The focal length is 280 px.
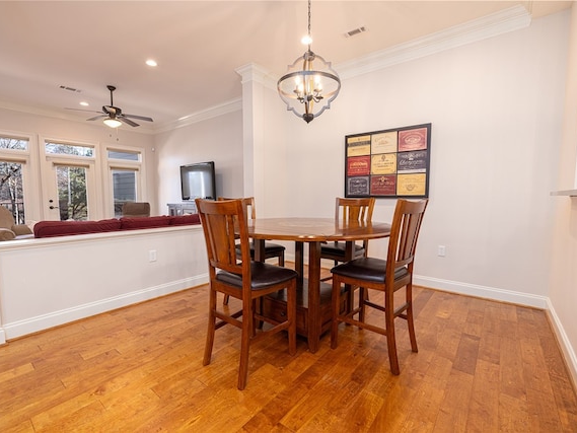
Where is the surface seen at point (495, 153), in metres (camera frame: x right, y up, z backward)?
(2.03, 0.62, -2.69)

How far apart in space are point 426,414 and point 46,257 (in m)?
2.78

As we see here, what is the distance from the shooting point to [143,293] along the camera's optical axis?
275cm

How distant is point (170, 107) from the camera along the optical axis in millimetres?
5488

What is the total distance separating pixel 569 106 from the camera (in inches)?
86.8

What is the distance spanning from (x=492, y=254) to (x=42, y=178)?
753 cm

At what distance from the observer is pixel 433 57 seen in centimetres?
301

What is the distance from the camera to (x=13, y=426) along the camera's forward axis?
1269mm

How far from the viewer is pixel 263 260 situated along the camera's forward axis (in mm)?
2336

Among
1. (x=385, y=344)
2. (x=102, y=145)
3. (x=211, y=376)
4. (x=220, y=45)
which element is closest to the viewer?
(x=211, y=376)

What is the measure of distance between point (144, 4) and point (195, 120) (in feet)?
11.7

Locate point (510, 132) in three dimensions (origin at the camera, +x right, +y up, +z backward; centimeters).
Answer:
(212, 80, -262)

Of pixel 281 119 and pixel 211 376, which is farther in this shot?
pixel 281 119

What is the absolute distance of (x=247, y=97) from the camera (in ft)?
12.6

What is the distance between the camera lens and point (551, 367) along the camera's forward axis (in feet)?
5.51

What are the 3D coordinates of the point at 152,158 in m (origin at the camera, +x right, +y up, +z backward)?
(-3.46, 1.47, -7.00)

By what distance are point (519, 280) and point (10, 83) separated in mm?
7227

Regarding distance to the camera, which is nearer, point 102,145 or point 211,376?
point 211,376

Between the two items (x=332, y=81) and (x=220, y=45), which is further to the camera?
(x=220, y=45)

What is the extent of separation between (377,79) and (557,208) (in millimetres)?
2265

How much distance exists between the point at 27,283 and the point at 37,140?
487 centimetres

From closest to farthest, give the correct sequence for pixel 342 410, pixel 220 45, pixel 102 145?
1. pixel 342 410
2. pixel 220 45
3. pixel 102 145

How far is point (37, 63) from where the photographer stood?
359 centimetres
